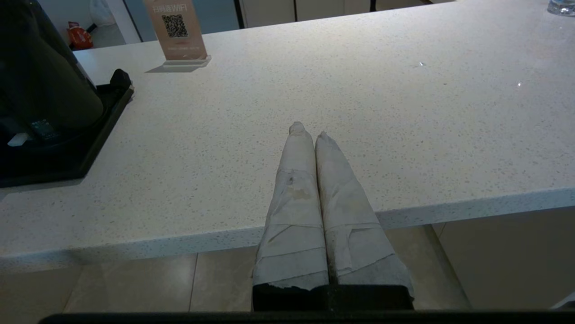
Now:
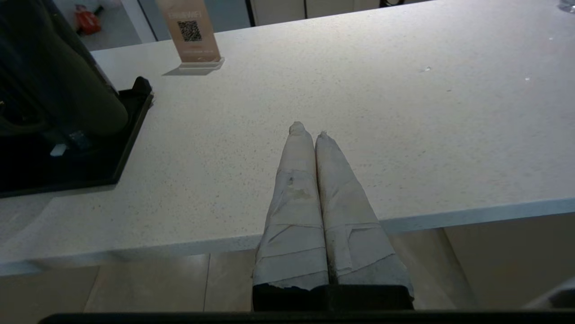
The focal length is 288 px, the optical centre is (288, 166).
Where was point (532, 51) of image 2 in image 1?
[525, 48]
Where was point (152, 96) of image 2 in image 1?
[131, 91]
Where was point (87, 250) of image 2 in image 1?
[40, 250]
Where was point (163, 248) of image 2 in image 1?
[129, 246]
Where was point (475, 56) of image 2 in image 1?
[469, 52]
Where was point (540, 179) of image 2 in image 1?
[549, 167]
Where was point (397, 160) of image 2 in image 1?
[394, 150]
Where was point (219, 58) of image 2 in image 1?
[205, 56]
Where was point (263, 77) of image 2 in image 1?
[251, 73]
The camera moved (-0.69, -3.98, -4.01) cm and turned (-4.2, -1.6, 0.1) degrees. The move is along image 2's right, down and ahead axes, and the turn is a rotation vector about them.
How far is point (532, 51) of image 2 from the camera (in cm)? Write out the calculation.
Match in image 1: (525, 48)
Lens distortion: too large to triangulate
Depth ≈ 53.4 cm
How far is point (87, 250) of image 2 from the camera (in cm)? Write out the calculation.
Match in image 1: (40, 250)
Lens distortion: small
With the camera's turn undone = (40, 250) rotated by (4.2, 1.6, -0.1) degrees = (58, 226)
Shift in x = 58 - 87 = -29 px
Pixels from centre = 58 - 288 = -230 px
Depth = (focal length · move right - pixels from centre · move ahead) / shift = (288 · (-0.69) - (-230) · (-4.01)) / (-29) = (-198.72 - 922.3) / (-29) = -1121.02 / (-29) = 38.7 cm
